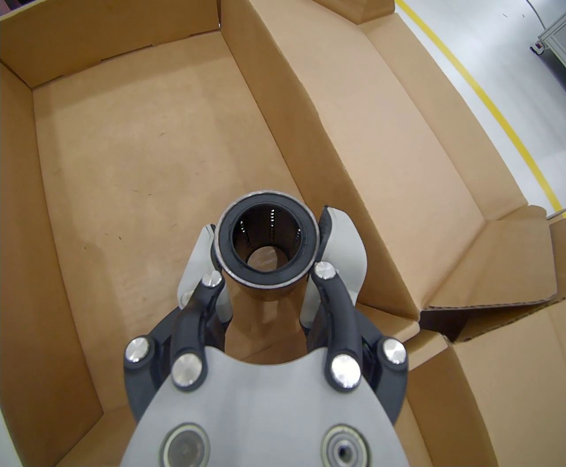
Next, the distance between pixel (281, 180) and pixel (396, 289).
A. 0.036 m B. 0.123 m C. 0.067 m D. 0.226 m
B

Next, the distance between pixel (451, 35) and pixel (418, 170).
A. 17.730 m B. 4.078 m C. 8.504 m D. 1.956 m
D

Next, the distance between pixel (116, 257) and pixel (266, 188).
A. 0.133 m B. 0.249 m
A

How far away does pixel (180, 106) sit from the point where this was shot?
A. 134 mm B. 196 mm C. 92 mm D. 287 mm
B

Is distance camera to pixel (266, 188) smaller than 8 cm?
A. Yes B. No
B

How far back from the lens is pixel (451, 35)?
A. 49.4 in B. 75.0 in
A

